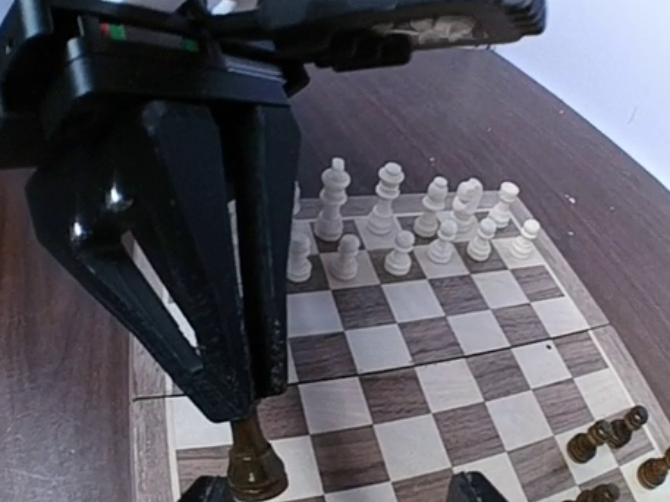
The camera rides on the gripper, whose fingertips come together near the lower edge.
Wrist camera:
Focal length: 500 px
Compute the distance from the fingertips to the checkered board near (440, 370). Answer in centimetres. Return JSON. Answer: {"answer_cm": 17}
